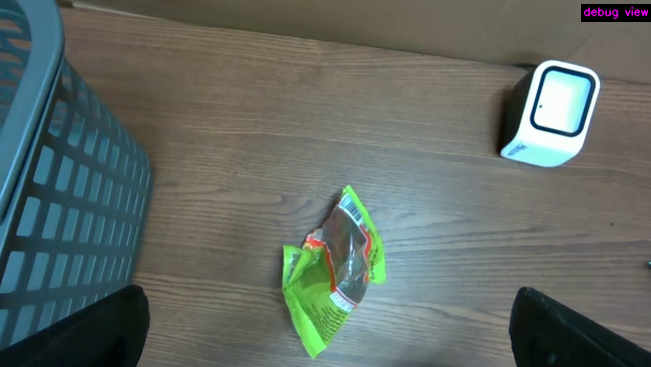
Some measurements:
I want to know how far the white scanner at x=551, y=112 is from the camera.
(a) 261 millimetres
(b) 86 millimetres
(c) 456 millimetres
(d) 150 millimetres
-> (c) 456 millimetres
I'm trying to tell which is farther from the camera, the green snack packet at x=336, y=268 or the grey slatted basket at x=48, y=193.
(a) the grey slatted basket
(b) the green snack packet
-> (b) the green snack packet
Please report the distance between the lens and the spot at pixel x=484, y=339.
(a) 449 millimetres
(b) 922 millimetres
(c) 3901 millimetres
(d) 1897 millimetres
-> (a) 449 millimetres
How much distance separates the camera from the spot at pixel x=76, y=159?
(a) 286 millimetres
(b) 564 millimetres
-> (a) 286 millimetres
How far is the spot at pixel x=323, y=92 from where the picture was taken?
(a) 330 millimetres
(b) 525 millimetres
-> (b) 525 millimetres
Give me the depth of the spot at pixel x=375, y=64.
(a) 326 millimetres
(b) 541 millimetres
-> (b) 541 millimetres
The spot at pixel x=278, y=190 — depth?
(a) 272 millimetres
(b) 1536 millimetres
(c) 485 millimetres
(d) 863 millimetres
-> (c) 485 millimetres
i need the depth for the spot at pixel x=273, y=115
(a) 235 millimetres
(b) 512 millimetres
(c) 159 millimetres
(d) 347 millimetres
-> (b) 512 millimetres
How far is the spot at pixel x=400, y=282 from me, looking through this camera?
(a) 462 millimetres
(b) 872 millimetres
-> (a) 462 millimetres
